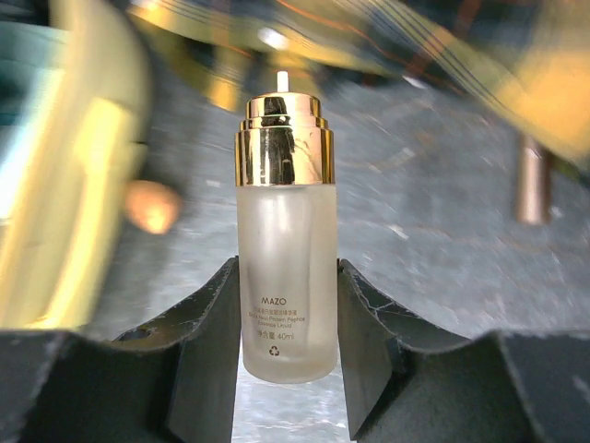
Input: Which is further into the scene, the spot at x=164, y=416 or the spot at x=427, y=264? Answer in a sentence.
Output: That would be the spot at x=427, y=264.
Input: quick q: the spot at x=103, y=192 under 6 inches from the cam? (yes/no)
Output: No
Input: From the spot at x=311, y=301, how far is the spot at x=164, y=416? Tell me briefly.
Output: Estimated: 3 inches.
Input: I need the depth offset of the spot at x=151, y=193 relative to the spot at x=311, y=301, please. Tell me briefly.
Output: Estimated 7 inches.
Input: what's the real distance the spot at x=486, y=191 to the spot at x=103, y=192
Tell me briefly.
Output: Close to 11 inches.
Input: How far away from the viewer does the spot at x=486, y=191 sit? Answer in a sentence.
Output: Its depth is about 10 inches.
